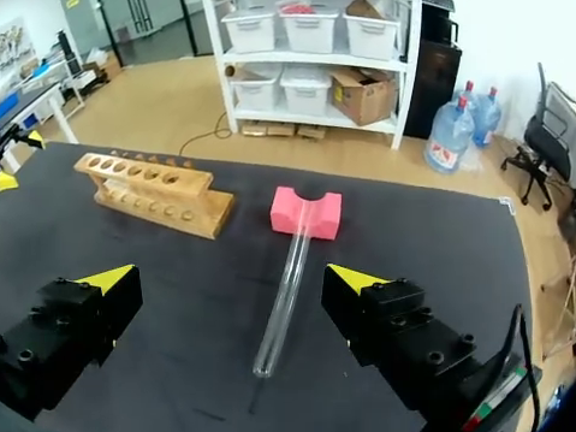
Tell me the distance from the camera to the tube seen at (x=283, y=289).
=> About 0.9 feet from the camera.
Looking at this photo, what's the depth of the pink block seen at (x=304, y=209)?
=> That's 1.0 feet.
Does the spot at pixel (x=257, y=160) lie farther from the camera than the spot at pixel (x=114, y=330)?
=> Yes.
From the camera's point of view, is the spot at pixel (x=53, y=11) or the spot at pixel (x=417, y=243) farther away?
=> The spot at pixel (x=53, y=11) is more distant.
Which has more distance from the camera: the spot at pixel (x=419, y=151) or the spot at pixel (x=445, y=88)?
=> My answer is the spot at pixel (x=419, y=151).
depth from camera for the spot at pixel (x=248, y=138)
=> Estimated at 5.5 feet.
